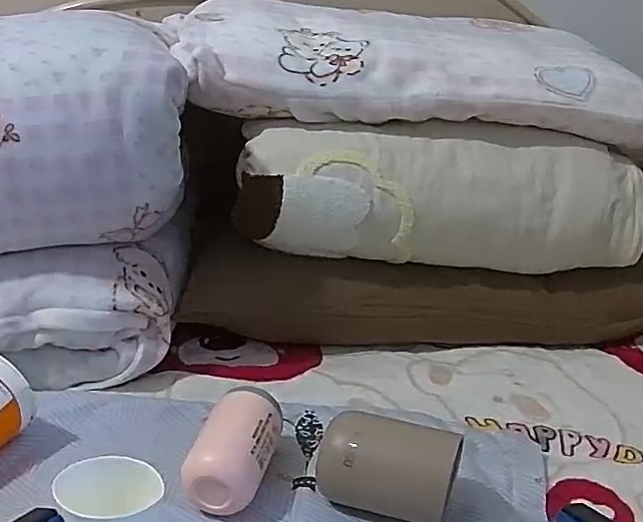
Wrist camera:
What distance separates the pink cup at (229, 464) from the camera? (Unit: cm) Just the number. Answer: 54.6
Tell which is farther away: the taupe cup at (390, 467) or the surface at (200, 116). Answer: surface at (200, 116)
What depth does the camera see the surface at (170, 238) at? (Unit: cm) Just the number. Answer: 87.5
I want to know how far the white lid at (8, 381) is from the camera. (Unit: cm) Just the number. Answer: 59.6
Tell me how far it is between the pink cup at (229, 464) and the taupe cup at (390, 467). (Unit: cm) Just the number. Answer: 12.1
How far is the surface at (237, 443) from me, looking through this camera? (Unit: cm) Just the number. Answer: 56.6
